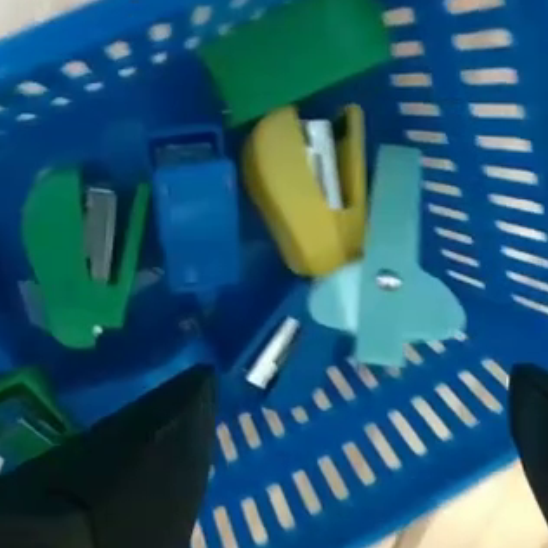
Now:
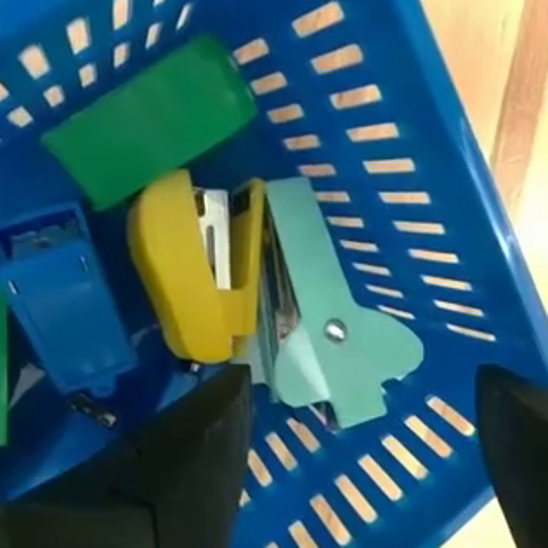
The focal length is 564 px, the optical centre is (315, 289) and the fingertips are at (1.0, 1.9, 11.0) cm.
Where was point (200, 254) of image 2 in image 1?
[310, 178]
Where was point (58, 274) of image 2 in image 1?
[199, 186]
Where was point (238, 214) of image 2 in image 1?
[342, 139]
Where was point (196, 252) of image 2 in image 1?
[307, 175]
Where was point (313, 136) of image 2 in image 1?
[433, 105]
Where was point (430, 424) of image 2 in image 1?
[460, 395]
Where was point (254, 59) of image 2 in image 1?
[399, 24]
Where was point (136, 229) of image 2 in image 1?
[251, 155]
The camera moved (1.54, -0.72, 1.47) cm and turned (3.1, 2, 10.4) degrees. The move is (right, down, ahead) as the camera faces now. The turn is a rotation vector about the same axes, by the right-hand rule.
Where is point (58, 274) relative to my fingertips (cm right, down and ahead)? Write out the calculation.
In image 1: (199, 186)
Lens distortion: small
Corrected for the turn = (199, 186) rotated by (-3.1, -2, -10.4) degrees = (165, 241)
Shift in x = 165 - 58 = 107 px
Pixels from centre = 165 - 315 = -150 px
Depth = (focal length * move right - pixels from centre * move ahead) / shift = (564 * 1.54 - (-150) * 1.47) / 107 = (868.56 - (-220.5)) / 107 = 1089.06 / 107 = 10.2 cm
Right of the camera = (x - centre x) * depth / focal length = (58 - 315) * 10.2 / 564 = -4.6 cm
Down from the camera = (y - centre y) * depth / focal length = (274 - 289) * 10.2 / 564 = -0.3 cm
Offset = (right, down, depth) - fingertips = (-4.6, -0.3, 10.2) - (1.0, 1.9, 11.0) = (-5.6, -2.2, -0.8) cm
Between the fingers? no
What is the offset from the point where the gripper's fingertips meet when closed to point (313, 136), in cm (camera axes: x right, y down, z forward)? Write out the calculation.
In image 1: (433, 105)
Lens distortion: small
Corrected for the turn = (433, 105) rotated by (-3.1, -2, -10.4) degrees = (379, 123)
Shift in x = 379 - 313 = 66 px
Pixels from centre = 379 - 315 = 64 px
Depth = (focal length * move right - pixels from centre * move ahead) / shift = (564 * 1.54 - 64 * 1.47) / 66 = (868.56 - 94.08) / 66 = 774.48 / 66 = 11.7 cm
Right of the camera = (x - centre x) * depth / focal length = (313 - 315) * 11.7 / 564 = 0.0 cm
Down from the camera = (y - centre y) * depth / focal length = (136 - 289) * 11.7 / 564 = -3.2 cm
Offset = (right, down, depth) - fingertips = (0.0, -3.2, 11.7) - (1.0, 1.9, 11.0) = (-1.0, -5.1, 0.7) cm
Between the fingers? no
